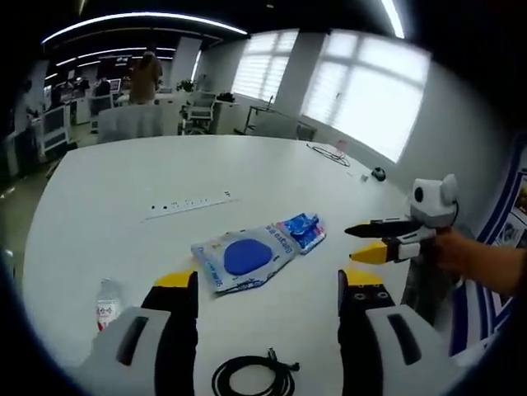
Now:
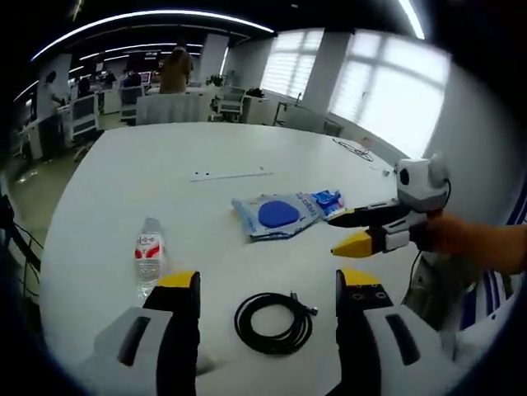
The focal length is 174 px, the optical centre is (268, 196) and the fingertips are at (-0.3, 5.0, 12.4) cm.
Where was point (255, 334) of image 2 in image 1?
[235, 393]
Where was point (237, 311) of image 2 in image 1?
[214, 375]
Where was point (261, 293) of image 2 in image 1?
[236, 357]
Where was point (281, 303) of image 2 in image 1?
[259, 363]
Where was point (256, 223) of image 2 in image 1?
[221, 273]
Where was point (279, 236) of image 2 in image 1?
[249, 286]
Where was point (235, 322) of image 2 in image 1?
[213, 385]
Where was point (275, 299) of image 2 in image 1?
[252, 360]
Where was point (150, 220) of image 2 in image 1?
[106, 282]
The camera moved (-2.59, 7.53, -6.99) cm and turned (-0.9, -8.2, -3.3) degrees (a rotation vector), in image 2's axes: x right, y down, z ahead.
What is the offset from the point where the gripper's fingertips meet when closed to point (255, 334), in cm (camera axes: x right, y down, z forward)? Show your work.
Same point in image 1: (235, 393)
Lens distortion: too large to triangulate
Depth by eye ≈ 19.2 cm
Right of the camera ≈ -1.8 cm
Down from the camera ≈ 20.1 cm
Offset = (right, down, depth) − fingertips = (-1.8, 20.1, 19.2) − (-0.3, 5.0, 12.4) = (-1.5, 15.1, 6.8) cm
If I closed now, would that point be between the fingertips? no
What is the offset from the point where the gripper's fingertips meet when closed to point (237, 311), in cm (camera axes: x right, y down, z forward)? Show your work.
Same point in image 1: (214, 375)
Lens distortion: too large to triangulate
Depth by eye ≈ 21.1 cm
Right of the camera ≈ -4.5 cm
Down from the camera ≈ 16.8 cm
Offset = (right, down, depth) − fingertips = (-4.5, 16.8, 21.1) − (-0.3, 5.0, 12.4) = (-4.2, 11.8, 8.7) cm
If I closed now, would that point be between the fingertips? no
